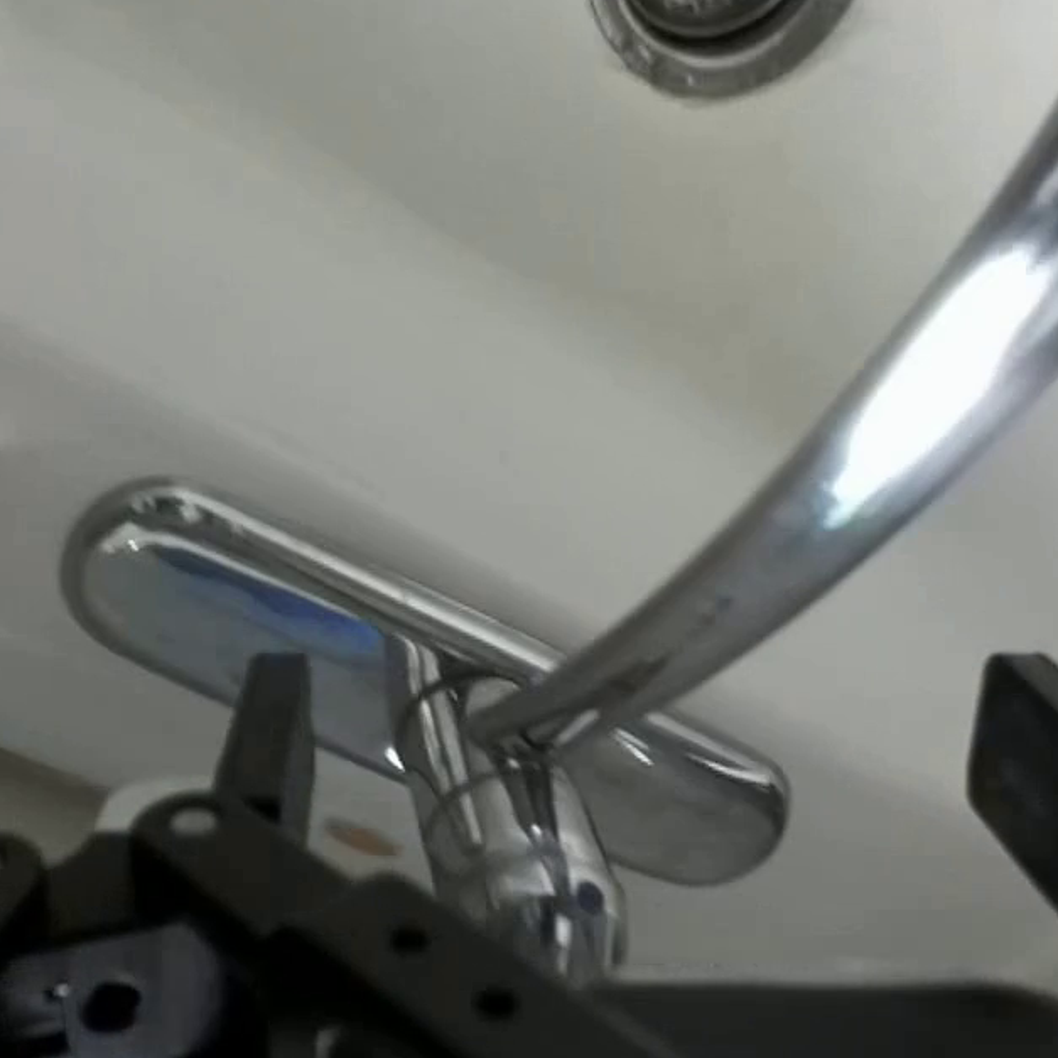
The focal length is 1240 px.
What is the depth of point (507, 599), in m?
0.369
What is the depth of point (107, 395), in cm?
31.9
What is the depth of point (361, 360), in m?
0.363
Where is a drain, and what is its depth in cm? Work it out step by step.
Location: (716, 7)
Endpoints: (596, 17), (841, 17)
Size in the image = 841 − 596 = 245 px
True size ≈ 10.0 cm
Distance from the camera = focal length × true size / size in the image = 1240 × 10.0 / 245 = 50.6 cm
